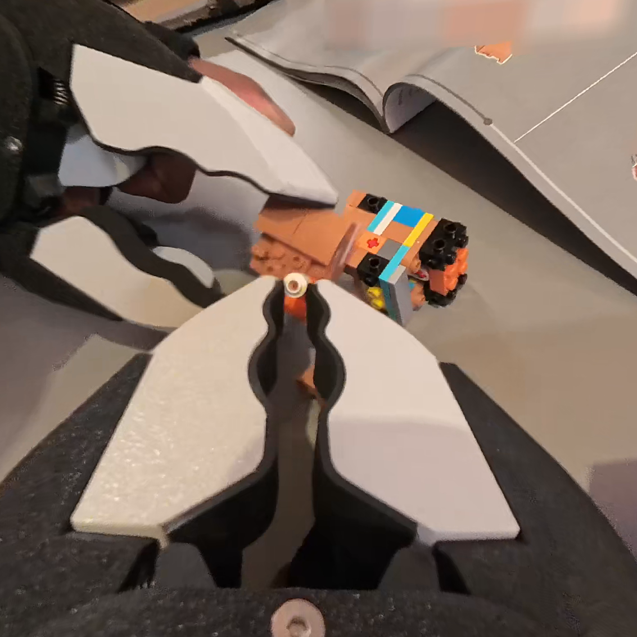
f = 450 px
the spot at pixel 147,568 range from camera:
6 cm
the lego model at 366,246 depth:
17 cm
nearer to lens (the spot at pixel 24,177 / the spot at pixel 149,579):
the spot at pixel 149,579
straight-line distance the lego model at 366,246 to the spot at pixel 24,177:
12 cm
the spot at pixel 515,245 z distance from camera:
19 cm
the spot at pixel 309,234 depth estimate:
15 cm
depth at the spot at pixel 136,180:
19 cm
